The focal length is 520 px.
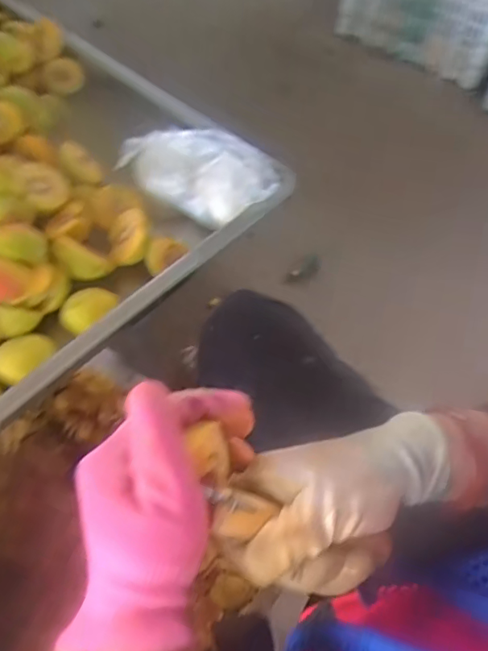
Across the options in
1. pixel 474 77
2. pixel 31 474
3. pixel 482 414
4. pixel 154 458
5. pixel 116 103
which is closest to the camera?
pixel 154 458

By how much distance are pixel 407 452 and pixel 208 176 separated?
0.434m

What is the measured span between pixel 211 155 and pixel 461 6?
1.289 metres

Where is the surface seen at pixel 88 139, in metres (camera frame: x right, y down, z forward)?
(-0.249, -0.298, 0.837)

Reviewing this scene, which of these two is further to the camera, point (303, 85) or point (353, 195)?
point (353, 195)

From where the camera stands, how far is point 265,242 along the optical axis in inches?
45.01

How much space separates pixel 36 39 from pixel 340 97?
87.9cm

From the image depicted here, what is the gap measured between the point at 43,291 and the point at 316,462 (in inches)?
14.21

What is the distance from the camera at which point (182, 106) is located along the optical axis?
2.404ft

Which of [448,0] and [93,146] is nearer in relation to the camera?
[93,146]

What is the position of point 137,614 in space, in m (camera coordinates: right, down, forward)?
(-0.050, 0.134, 0.242)

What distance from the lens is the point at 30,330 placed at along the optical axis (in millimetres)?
537

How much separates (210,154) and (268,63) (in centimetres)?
84.9

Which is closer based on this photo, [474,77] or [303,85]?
[303,85]

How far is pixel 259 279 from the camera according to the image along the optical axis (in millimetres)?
1143

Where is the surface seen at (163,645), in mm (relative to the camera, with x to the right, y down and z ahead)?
(-38, 150, 244)

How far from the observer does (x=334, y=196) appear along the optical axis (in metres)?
1.658

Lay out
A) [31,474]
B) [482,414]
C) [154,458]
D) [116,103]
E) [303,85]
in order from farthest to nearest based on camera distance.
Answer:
[303,85], [116,103], [31,474], [482,414], [154,458]

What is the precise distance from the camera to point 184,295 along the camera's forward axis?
1.074m

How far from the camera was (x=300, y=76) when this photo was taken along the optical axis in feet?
4.441

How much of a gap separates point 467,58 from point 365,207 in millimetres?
507

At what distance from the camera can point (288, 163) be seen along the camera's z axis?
1638mm

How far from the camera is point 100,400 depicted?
0.735 metres
